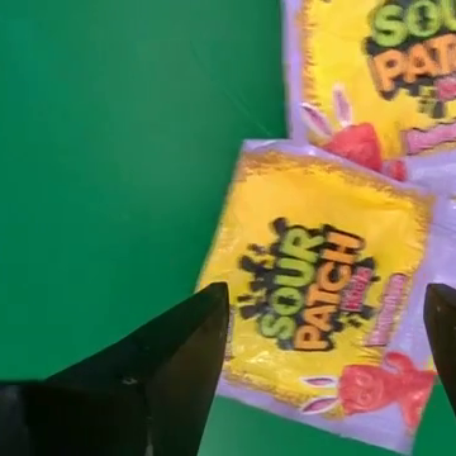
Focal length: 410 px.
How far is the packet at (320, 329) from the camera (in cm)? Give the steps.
Physical size ≈ 8.1 cm
Opposite edges: (288, 417), (377, 175)
Apparent size = √((377 - 288)² + (417 - 175)²) = 258 px
Depth = focal length × physical size / apparent size = 410 × 8.1 / 258 = 12.9 cm
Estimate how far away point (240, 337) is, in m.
0.125
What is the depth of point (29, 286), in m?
0.129
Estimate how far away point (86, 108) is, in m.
0.120
